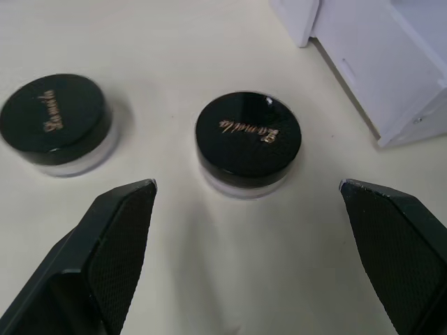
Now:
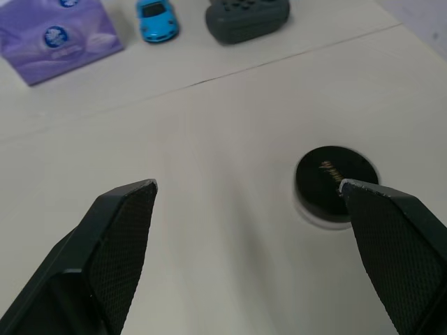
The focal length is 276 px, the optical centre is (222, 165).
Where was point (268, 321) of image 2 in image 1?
out of view
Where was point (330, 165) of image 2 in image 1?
[53, 104]
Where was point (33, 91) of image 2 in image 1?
out of view
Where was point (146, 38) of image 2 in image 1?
out of view
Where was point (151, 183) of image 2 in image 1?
on the gripper
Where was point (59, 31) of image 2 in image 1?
out of view
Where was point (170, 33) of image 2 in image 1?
out of view
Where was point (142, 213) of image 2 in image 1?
on the gripper
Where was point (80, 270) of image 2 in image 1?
on the gripper
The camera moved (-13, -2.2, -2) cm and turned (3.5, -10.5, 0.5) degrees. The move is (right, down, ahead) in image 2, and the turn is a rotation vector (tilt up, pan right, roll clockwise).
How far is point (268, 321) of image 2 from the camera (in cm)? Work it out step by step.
Same point in image 1: out of view, so can't triangulate
Depth by eye ~ 15.2 cm
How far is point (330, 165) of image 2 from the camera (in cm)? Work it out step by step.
Same point in image 1: (53, 104)
Lens distortion: small
With the camera's turn undone = (53, 104) rotated by (-3.5, 10.5, -0.5) degrees = (117, 127)
Parallax in x = 117 - 330 = -213 px
Pixels from centre = 117 - 222 = -105 px
Depth = (focal length * move right - pixels from centre * move ahead) / parallax = (276 * (-13) - (-105) * (-2)) / (-213) = (-3588 - 210) / (-213) = -3798 / (-213) = 17.8 cm
